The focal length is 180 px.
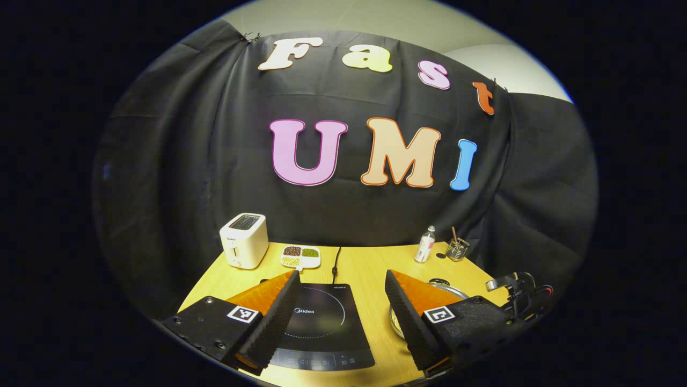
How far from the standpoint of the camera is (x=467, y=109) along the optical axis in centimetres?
56.2

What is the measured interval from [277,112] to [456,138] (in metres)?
0.79

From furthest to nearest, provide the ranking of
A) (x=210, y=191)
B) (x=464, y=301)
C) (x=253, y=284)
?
(x=210, y=191), (x=253, y=284), (x=464, y=301)

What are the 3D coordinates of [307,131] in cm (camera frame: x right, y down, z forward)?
(-14.3, -28.6, 61.6)

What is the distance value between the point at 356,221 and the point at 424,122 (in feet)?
1.86

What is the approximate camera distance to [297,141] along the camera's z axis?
2.068 feet

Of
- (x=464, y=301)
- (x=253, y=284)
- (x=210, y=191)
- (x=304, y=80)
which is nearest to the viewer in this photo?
(x=464, y=301)

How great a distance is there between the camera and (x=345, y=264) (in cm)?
62.8

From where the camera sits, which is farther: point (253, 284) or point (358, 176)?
point (358, 176)

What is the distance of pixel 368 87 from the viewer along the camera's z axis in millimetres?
559

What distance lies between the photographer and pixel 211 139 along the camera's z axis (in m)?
0.59

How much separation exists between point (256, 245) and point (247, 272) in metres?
0.12

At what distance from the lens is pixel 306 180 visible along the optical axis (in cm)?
67.9

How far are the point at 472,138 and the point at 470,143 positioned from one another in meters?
0.03

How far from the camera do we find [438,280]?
49.7cm

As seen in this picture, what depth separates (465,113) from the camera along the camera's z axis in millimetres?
571

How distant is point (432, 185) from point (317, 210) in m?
0.53

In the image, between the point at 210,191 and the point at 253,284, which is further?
the point at 210,191

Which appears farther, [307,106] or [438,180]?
[438,180]

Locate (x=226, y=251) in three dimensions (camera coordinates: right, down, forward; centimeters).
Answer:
(-39.9, 21.3, 45.8)

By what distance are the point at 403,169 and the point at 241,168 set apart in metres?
0.69

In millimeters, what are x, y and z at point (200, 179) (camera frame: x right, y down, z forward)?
(-670, -92, 590)

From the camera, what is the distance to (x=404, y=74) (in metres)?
0.54
